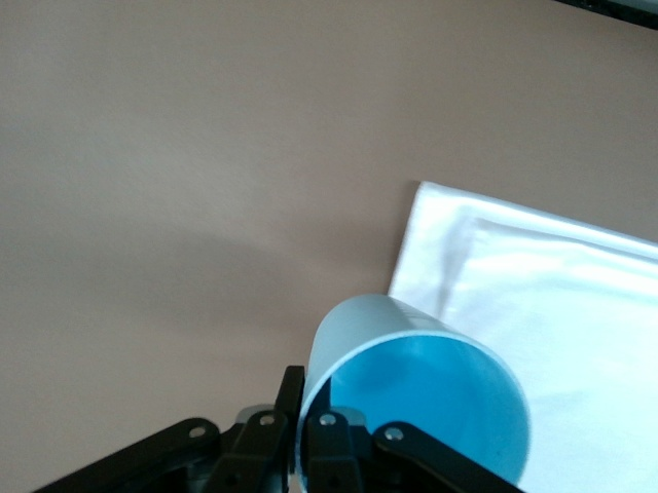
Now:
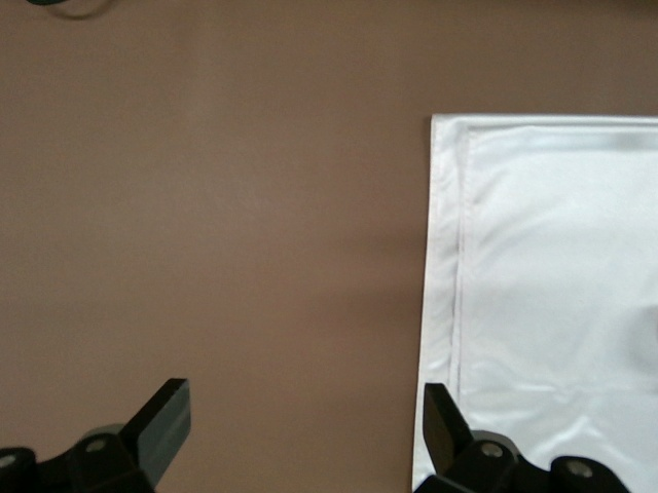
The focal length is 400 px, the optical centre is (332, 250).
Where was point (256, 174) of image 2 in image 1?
[106, 210]
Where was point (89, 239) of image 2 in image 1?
out of view
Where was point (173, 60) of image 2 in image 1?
out of view
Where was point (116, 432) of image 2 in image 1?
on the gripper
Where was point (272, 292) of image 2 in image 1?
[91, 417]
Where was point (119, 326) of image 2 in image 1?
out of view
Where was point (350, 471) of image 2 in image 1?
out of view
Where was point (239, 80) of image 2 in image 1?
[112, 38]
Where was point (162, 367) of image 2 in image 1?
out of view
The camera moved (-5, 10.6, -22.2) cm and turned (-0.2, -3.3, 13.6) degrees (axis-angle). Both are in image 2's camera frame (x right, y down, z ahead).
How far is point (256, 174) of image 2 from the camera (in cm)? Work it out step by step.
Same point in image 1: (106, 210)
Lens distortion: small
Corrected for the turn = (106, 210) rotated by (0.2, 3.3, -13.6) degrees = (132, 260)
Parallax in x = 132 − 256 = -124 px
Pixels from centre = 132 − 332 = -200 px
Depth = (focal length × move right − pixels from centre × move ahead) ÷ parallax = (400 × (-5) − (-200) × (-22.2)) ÷ (-124) = (-2000 − 4440) ÷ (-124) = -6440 ÷ (-124) = 51.9 cm
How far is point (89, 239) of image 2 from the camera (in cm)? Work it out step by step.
Same point in image 1: out of view, so can't triangulate
Depth by eye ≈ 52.2 cm
